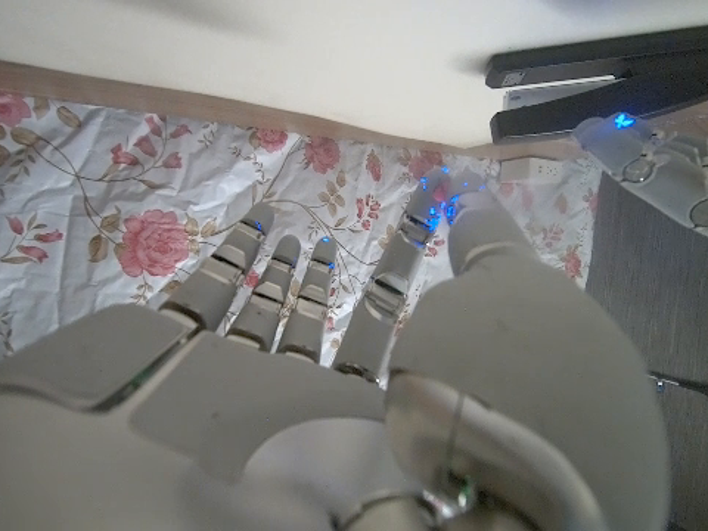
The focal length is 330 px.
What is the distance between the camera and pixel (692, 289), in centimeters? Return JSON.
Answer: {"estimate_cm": 156.5}
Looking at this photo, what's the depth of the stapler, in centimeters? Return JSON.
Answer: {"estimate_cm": 25.0}
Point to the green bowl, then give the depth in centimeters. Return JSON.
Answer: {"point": null, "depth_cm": null}
